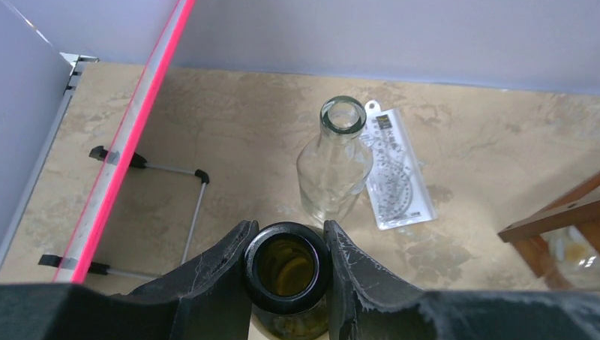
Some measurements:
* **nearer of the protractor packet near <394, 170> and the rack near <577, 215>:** The rack
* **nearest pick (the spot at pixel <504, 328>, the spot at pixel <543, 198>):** The spot at pixel <504, 328>
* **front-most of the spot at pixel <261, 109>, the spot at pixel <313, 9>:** The spot at pixel <313, 9>
